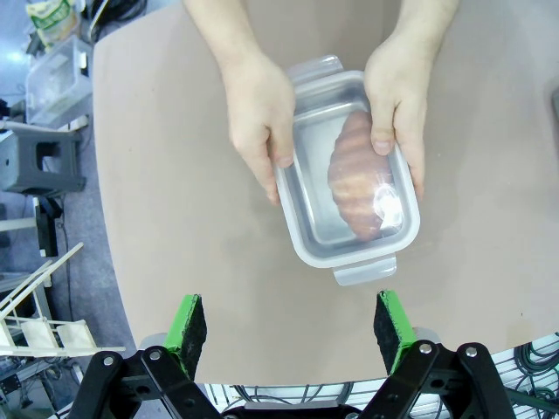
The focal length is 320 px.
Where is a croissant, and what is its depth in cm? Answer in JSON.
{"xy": [358, 170], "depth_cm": 32.1}
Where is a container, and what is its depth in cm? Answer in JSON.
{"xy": [330, 95], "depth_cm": 33.7}
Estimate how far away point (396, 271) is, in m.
0.367
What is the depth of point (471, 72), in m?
0.321
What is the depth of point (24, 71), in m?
1.537
